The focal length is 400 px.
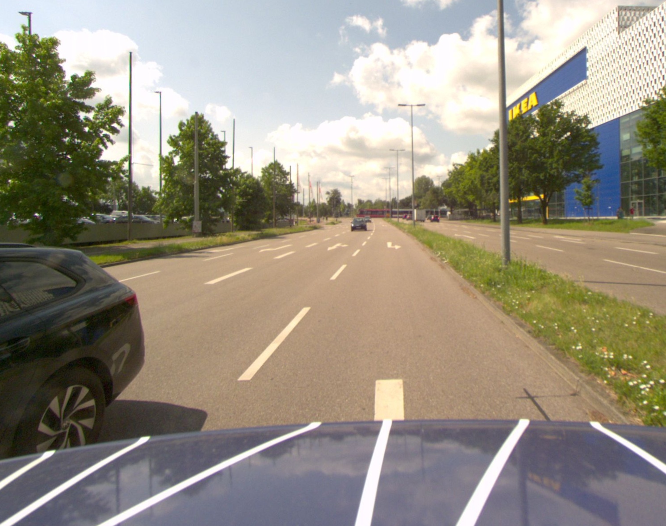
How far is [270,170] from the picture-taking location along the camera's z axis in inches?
2422

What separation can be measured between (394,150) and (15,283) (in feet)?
212

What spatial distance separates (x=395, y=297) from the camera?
27.0 feet

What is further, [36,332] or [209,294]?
[209,294]

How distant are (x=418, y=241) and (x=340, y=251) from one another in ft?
18.2

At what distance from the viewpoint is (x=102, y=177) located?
20.8 metres

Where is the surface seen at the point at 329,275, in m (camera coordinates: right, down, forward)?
(0.00, 0.31, 11.64)

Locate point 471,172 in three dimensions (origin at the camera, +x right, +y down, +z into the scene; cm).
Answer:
(2404, -1553, 6583)

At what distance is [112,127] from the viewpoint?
21485 millimetres

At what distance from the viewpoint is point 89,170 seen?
19679mm

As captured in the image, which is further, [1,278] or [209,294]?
[209,294]

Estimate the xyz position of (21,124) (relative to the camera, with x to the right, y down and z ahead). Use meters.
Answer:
(-13.72, -6.30, 19.67)

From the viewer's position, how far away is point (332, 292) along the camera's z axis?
29.5 feet

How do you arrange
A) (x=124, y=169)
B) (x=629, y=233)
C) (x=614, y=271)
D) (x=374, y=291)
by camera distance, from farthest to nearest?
(x=629, y=233), (x=124, y=169), (x=614, y=271), (x=374, y=291)

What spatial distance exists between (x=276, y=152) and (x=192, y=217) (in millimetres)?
23595

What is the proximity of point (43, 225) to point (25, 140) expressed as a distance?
4044 millimetres

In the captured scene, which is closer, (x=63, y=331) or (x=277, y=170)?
(x=63, y=331)

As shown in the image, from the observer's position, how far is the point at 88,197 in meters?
21.5

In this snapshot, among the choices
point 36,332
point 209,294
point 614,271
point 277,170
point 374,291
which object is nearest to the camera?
point 36,332

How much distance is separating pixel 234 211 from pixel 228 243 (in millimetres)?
15822

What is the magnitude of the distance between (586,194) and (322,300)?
39255 mm

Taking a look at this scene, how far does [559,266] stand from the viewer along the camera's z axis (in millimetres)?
11438

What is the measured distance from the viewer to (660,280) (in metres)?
8.96
